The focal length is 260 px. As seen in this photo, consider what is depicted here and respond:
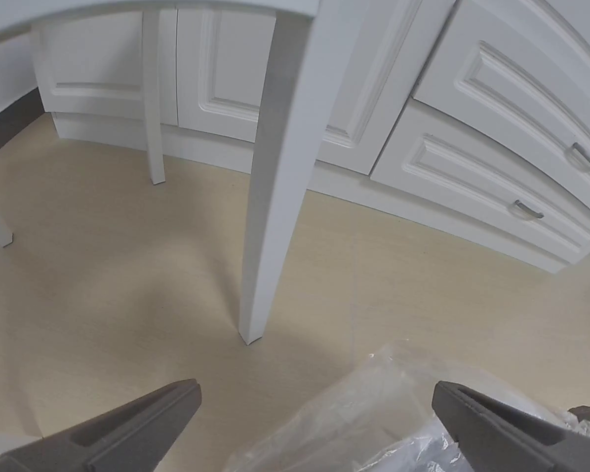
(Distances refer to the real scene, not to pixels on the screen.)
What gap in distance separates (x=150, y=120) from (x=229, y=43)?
0.591ft

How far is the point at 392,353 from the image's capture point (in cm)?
36.0

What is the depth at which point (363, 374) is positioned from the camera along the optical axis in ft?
1.086

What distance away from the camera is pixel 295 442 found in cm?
25.7

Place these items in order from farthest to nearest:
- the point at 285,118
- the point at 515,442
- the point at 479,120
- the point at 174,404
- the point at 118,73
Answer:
the point at 118,73 → the point at 479,120 → the point at 285,118 → the point at 174,404 → the point at 515,442

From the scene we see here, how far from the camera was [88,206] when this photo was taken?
42.1cm

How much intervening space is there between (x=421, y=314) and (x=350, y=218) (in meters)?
0.245

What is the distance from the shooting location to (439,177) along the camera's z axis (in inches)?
18.77

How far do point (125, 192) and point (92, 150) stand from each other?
20.5cm

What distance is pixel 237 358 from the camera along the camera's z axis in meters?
0.315

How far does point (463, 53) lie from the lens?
0.967ft

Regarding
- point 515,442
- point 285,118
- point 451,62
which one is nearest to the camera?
point 515,442

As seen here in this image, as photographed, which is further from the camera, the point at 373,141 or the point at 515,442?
the point at 373,141

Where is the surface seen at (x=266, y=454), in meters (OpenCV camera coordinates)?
(-0.039, 0.260, 0.241)

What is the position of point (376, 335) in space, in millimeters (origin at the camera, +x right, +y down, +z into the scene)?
(131, 160, 378)

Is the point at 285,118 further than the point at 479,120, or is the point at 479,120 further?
the point at 479,120

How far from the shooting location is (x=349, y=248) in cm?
48.8

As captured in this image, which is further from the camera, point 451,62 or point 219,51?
point 219,51

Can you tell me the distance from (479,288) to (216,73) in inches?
27.43

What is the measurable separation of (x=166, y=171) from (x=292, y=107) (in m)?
0.509

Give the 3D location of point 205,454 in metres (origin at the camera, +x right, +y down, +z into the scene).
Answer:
(-0.111, 0.253, 0.229)

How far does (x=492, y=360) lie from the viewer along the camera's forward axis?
1.240 feet

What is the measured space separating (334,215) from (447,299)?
29.4cm
